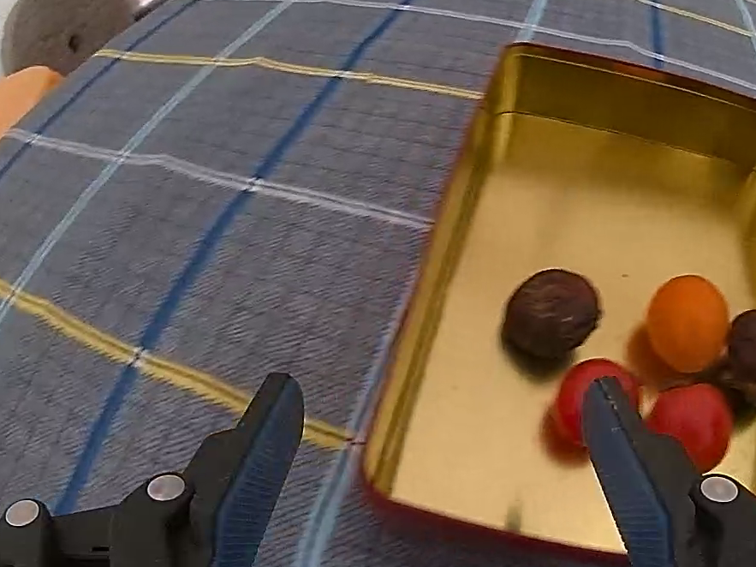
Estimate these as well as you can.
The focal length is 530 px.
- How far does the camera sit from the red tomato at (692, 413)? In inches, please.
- 6.3 inches
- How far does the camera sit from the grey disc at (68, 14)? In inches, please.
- 44.3 inches
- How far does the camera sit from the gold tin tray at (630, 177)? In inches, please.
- 10.6 inches
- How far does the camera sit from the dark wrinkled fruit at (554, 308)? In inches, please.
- 7.4 inches
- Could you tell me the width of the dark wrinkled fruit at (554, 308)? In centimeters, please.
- 3.3 centimeters
